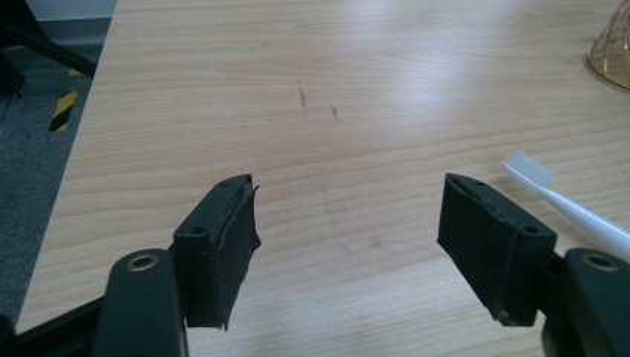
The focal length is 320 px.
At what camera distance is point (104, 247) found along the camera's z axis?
0.161 m

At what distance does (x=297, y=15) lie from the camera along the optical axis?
307 mm

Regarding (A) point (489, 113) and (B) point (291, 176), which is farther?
(A) point (489, 113)

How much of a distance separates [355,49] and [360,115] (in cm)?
8.2

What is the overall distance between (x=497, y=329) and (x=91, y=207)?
0.214 m

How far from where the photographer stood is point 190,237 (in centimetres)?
6.9

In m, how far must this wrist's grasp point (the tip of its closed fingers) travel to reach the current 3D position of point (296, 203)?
0.073

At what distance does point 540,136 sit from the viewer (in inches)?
8.90

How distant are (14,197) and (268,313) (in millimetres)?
1092

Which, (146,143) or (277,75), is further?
(277,75)

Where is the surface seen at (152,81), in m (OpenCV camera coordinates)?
(-0.122, -0.073, 0.240)

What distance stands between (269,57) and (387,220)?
0.555ft

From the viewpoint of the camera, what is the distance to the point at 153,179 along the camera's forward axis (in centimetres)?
18.8

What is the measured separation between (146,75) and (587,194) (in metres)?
0.313

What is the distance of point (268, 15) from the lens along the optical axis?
30.5 centimetres

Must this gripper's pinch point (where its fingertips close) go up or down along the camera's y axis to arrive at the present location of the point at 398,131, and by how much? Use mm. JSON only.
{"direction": "up", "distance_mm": 40}

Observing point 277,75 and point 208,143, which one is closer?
point 208,143

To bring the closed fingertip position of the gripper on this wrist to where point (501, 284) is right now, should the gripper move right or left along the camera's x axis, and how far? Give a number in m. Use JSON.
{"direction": "right", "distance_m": 0.034}

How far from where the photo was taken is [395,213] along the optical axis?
182 millimetres

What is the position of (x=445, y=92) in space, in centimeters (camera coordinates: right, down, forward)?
(10.0, -6.6, 24.9)

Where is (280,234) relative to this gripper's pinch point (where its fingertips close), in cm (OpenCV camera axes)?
(-2.8, 2.2, 5.8)

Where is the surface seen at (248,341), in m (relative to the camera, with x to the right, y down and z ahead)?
(-0.029, 0.071, 0.139)

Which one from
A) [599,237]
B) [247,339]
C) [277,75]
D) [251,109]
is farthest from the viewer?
[277,75]

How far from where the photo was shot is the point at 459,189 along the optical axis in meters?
0.092

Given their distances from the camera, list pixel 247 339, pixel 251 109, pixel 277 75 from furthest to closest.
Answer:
pixel 277 75 > pixel 251 109 > pixel 247 339

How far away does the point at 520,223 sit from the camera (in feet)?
0.236

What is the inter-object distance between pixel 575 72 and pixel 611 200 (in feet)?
0.456
